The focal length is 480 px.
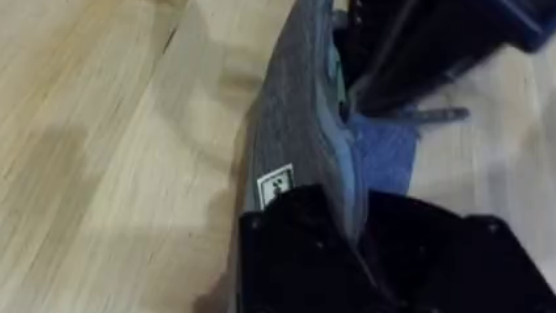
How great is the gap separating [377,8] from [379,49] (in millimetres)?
20

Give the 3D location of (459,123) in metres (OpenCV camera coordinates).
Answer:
(0.130, -0.024, 0.361)

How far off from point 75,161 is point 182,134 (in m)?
0.068

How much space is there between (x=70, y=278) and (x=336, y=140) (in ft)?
0.511

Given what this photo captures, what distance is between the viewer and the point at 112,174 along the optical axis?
275mm

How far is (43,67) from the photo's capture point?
30.7cm

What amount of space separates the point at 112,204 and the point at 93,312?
0.061 meters

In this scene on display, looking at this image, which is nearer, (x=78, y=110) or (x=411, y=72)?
(x=411, y=72)

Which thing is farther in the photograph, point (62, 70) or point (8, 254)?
point (62, 70)

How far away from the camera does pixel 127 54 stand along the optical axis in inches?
12.91

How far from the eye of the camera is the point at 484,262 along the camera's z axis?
14.2 cm

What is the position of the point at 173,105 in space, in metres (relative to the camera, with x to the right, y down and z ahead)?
(-0.070, -0.034, 0.313)

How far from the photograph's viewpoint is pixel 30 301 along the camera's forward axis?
228mm

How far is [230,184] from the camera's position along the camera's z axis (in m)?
0.290

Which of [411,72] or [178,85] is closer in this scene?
[411,72]

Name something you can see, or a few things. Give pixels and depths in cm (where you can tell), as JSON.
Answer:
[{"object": "small white tag", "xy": [276, 189]}, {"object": "bag", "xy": [303, 140], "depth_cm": 20.2}]

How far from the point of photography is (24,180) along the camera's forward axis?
261mm

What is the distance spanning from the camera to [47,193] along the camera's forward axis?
260 mm
